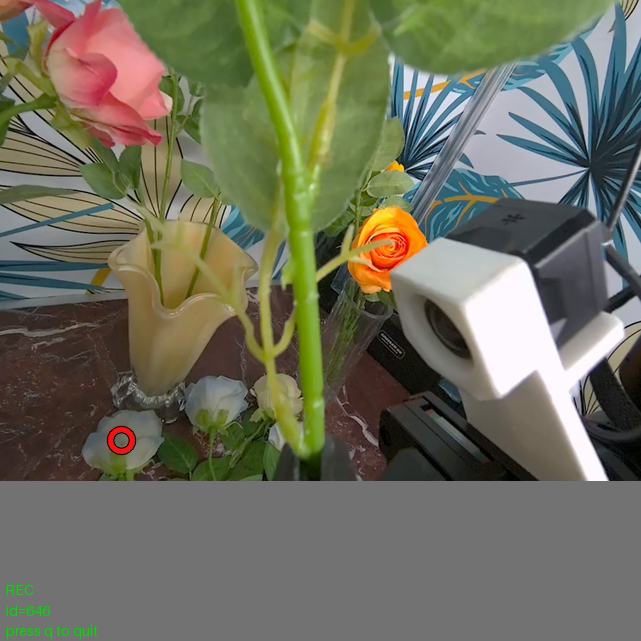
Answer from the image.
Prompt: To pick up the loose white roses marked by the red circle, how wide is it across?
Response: About 6.8 centimetres.

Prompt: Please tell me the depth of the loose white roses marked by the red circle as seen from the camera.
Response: 40.9 centimetres from the camera.

